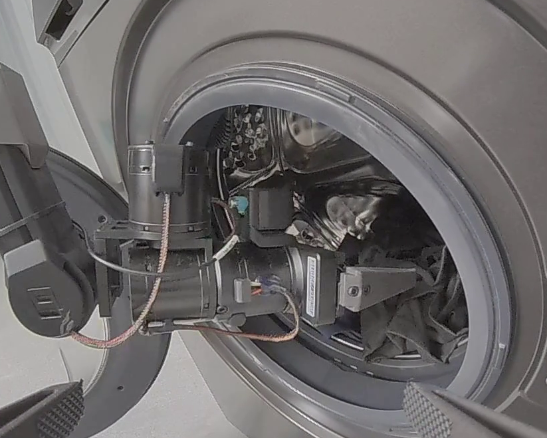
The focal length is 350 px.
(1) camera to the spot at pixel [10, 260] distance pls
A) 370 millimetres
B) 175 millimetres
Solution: B
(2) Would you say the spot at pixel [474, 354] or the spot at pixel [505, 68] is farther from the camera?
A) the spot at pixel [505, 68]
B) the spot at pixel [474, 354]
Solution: B
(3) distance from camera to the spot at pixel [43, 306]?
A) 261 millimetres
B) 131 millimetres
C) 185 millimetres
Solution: C
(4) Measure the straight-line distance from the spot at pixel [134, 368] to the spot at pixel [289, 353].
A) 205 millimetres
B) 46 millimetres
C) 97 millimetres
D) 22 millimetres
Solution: A
